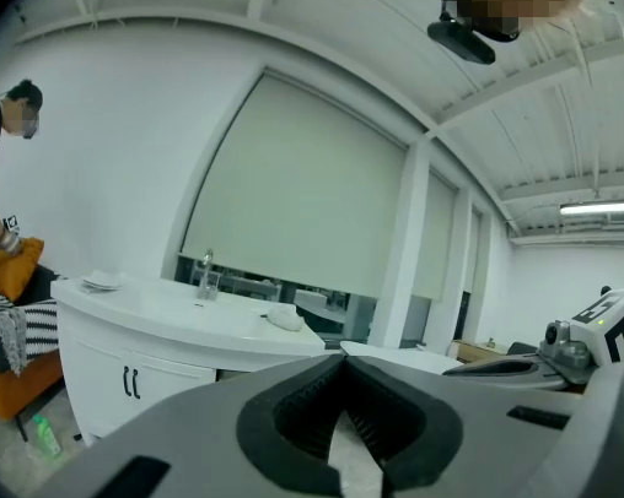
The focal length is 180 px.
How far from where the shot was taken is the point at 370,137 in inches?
61.58

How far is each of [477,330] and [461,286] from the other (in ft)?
3.195

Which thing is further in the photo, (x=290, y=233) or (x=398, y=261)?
(x=398, y=261)

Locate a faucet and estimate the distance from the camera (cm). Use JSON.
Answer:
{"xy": [206, 275], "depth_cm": 89.6}

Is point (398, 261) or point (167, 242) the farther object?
point (398, 261)

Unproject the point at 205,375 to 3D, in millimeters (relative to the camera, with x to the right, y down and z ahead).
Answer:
(-374, 417, 516)

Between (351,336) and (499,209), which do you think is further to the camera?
(499,209)

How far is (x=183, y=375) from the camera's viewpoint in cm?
49.0

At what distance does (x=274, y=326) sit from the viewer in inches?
31.12

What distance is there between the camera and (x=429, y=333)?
184.6 cm

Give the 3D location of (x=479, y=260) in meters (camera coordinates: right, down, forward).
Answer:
(2.517, 0.134, 2.132)

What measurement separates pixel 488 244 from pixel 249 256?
10.391ft

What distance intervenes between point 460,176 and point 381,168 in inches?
46.43

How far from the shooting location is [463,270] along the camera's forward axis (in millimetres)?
1719

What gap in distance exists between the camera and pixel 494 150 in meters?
1.462

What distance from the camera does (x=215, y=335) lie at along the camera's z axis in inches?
19.99

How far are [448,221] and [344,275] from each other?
162.8 cm

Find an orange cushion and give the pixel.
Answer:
(6, 265)

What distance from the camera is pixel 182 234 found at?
1068mm
